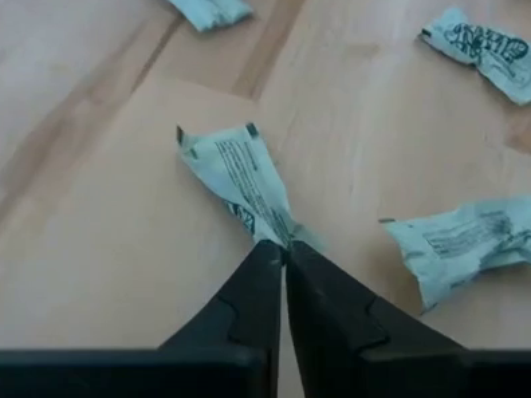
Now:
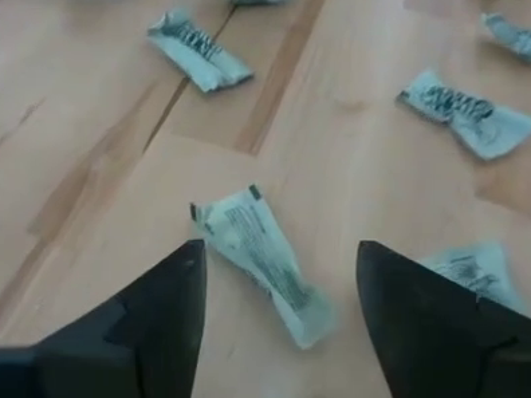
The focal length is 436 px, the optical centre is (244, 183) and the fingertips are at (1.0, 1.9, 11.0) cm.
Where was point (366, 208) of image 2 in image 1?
[381, 157]
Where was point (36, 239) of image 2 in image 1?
[4, 193]
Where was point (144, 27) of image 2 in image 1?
out of view
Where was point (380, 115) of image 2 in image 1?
[397, 57]
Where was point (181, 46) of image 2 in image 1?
out of view
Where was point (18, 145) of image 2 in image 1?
out of view
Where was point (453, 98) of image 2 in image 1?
[483, 36]
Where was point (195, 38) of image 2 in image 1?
out of view
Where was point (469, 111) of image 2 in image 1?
[501, 51]
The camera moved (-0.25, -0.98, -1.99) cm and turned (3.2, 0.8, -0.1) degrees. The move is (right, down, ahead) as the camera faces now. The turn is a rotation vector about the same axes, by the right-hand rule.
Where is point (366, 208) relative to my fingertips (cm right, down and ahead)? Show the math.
In image 1: (381, 157)
Lens distortion: small
With the camera's turn undone = (381, 157) rotated by (-3.2, -0.8, 0.1) degrees = (374, 182)
Parallax in y = 182 − 208 = -26 px
Pixels from centre = 182 − 183 = -1 px
Depth = (focal length × move down − pixels from centre × move ahead) / parallax = (436 × (-0.98) − (-1) × (-1.99)) / (-26) = (-427.28 − 1.99) / (-26) = -429.27 / (-26) = 16.5 cm
Right of the camera = (x − centre x) × depth / focal length = (366 − 244) × 16.5 / 436 = 4.6 cm
Down from the camera = (y − centre y) × depth / focal length = (208 − 183) × 16.5 / 436 = 0.9 cm
From the fingertips = (right, down, depth) − fingertips = (4.6, 0.9, 16.5) − (1.0, 1.9, 11.0) = (3.6, -1.0, 5.5) cm
Would the fingertips close on that exact spot? no
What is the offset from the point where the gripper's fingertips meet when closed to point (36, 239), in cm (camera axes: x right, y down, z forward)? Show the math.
In image 1: (4, 193)
Lens distortion: small
With the camera's turn undone = (4, 193) rotated by (-3.2, -0.8, 0.1) degrees = (-5, 217)
Parallax in x = -5 − 36 = -41 px
Pixels from centre = -5 − 244 = -249 px
Depth = (focal length × move right − pixels from centre × move ahead) / parallax = (436 × (-0.25) − (-249) × (-1.99)) / (-41) = (-109 − 495.51) / (-41) = -604.51 / (-41) = 14.7 cm
Right of the camera = (x − centre x) × depth / focal length = (36 − 244) × 14.7 / 436 = -7.0 cm
Down from the camera = (y − centre y) × depth / focal length = (239 − 183) × 14.7 / 436 = 1.9 cm
From the fingertips = (right, down, depth) − fingertips = (-7.0, 1.9, 14.7) − (1.0, 1.9, 11.0) = (-8.0, 0.0, 3.7) cm
Would the fingertips close on that exact spot? no
